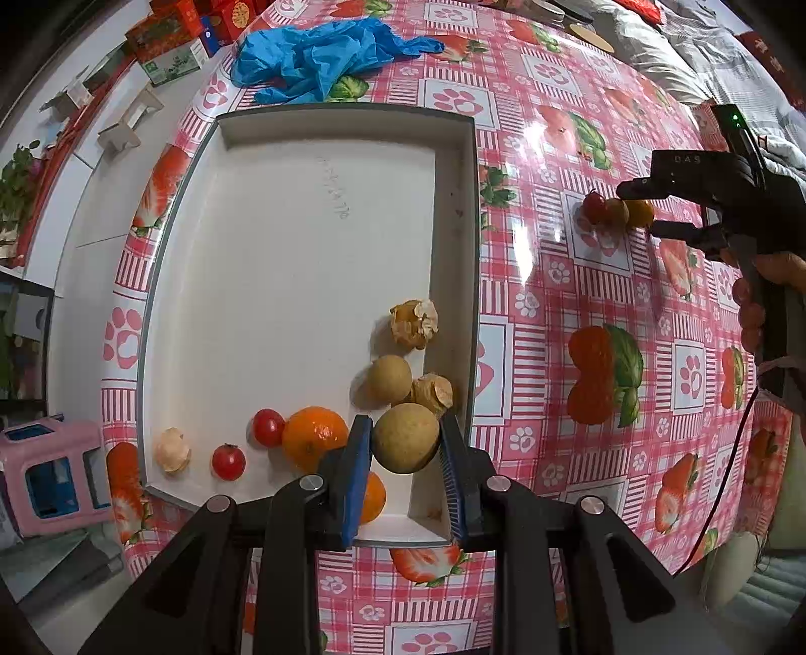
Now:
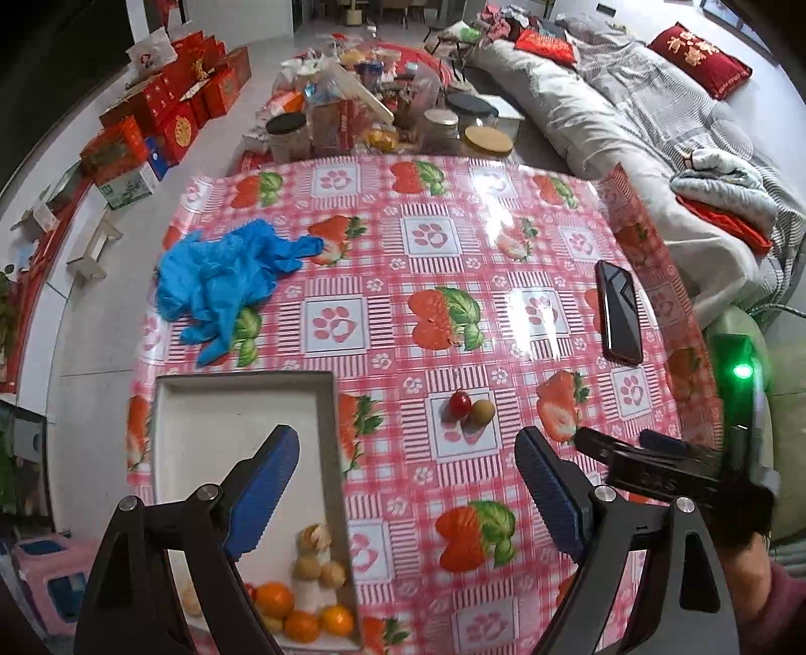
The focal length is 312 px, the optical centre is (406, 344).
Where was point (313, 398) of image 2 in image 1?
[431, 154]
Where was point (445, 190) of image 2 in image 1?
[560, 51]
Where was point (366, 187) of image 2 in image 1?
[483, 26]
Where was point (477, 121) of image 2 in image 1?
[580, 23]
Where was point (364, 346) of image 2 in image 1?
[493, 126]
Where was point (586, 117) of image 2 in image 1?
[668, 69]
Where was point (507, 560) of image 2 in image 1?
[631, 420]
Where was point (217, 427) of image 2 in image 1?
[285, 175]
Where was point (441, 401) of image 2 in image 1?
[576, 200]
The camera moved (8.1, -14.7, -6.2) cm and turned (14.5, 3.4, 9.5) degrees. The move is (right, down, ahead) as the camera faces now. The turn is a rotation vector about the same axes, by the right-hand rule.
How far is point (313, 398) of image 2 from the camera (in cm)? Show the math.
Same point in image 1: (431, 154)
Lens distortion: too large to triangulate
Depth by eye ≈ 30.4 cm
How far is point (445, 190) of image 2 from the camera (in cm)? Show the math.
Same point in image 1: (560, 51)
Lens distortion: too large to triangulate
Depth by eye ≈ 43.5 cm
